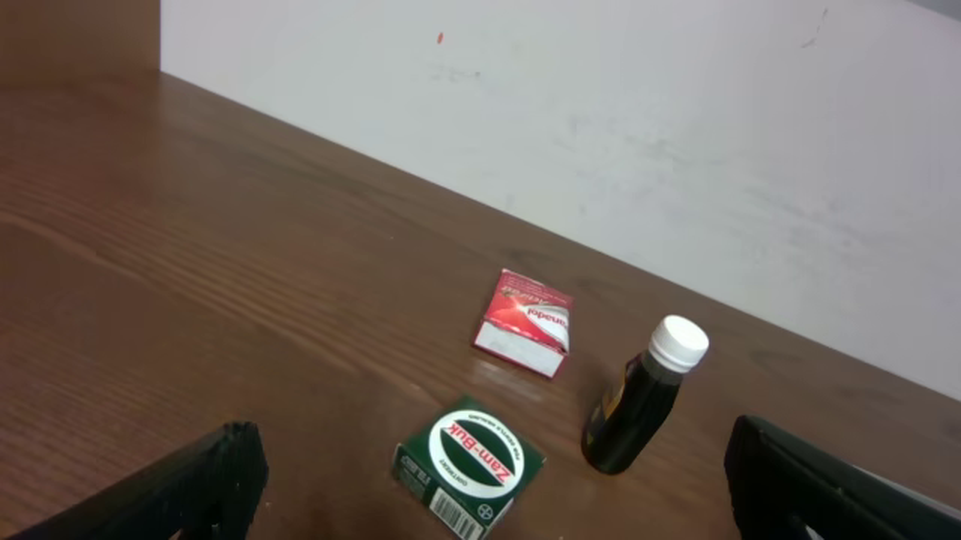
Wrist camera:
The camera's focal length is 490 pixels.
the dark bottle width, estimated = 1.3 inches
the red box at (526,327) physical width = 2.6 inches
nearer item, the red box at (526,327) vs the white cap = the white cap
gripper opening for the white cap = 1.1 inches
